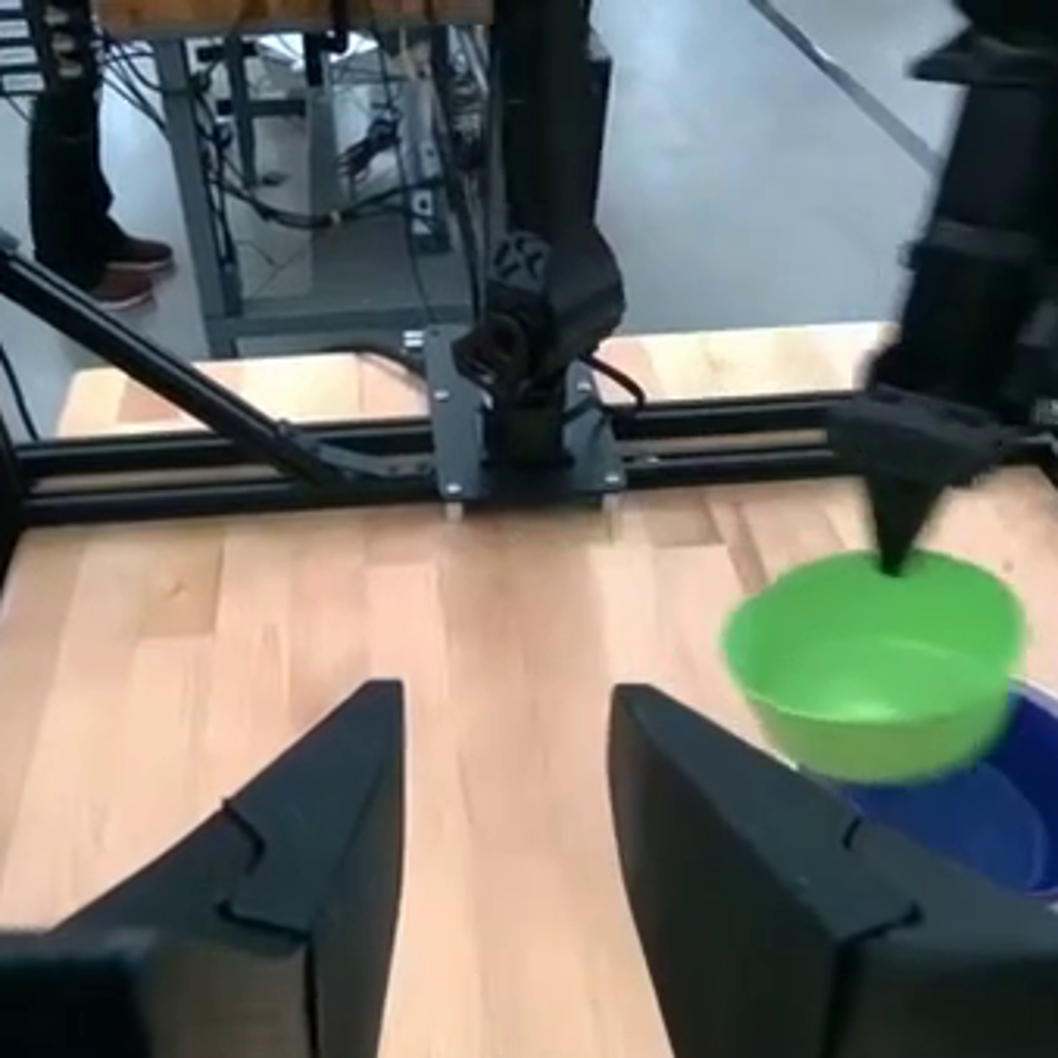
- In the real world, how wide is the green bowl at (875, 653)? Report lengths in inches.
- approximately 4.5 inches
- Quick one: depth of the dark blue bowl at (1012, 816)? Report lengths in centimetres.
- approximately 50.0 centimetres
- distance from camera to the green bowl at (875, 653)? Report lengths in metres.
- approximately 0.466 metres
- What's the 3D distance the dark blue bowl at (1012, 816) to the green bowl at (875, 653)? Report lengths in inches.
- approximately 4.8 inches
